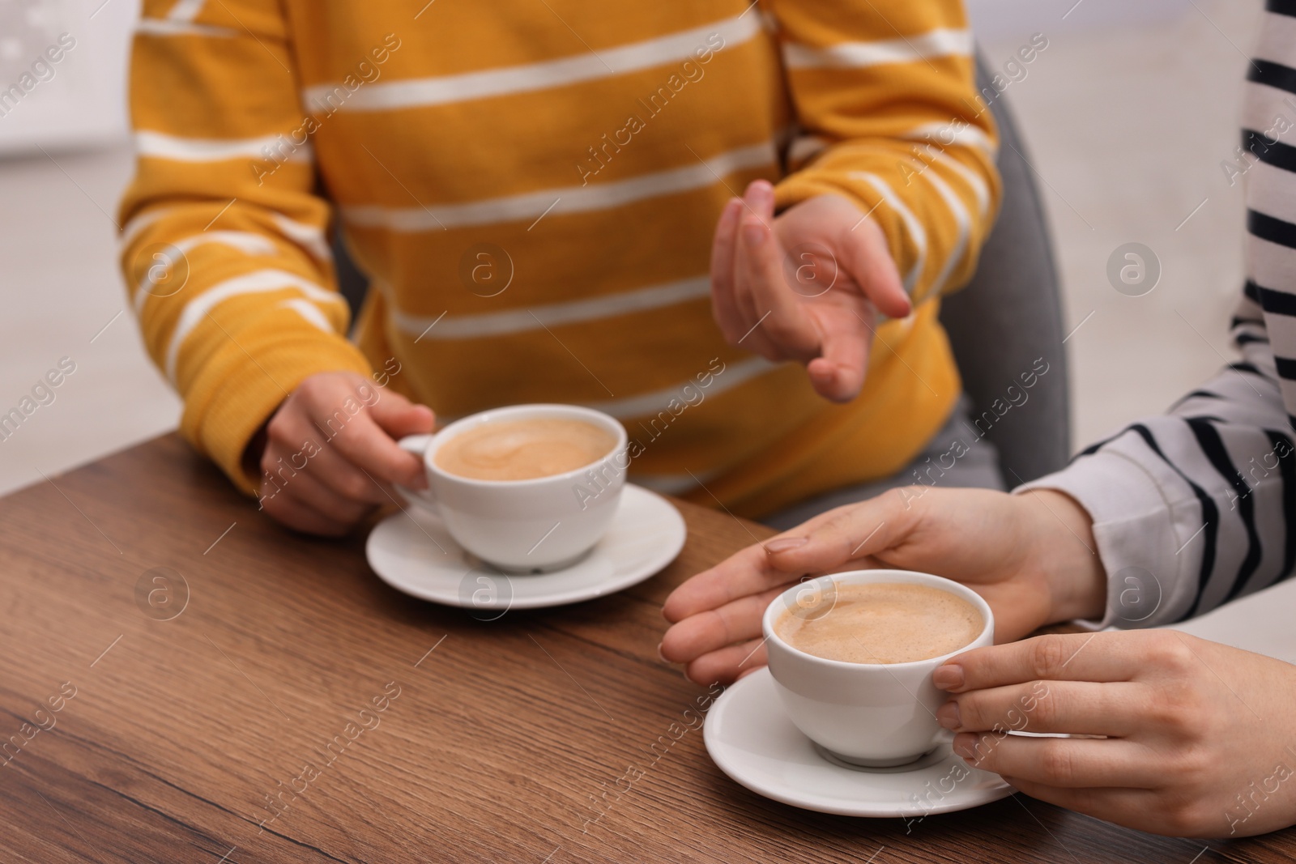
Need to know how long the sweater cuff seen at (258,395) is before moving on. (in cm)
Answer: 9.7 centimetres
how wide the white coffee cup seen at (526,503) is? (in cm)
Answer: 10.7 centimetres
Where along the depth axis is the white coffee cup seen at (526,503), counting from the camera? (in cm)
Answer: 82.8 centimetres
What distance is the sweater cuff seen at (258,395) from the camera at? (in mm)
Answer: 923 millimetres
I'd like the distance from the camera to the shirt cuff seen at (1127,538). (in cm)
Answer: 79.8 centimetres
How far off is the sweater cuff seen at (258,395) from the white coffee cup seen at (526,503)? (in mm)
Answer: 183 millimetres
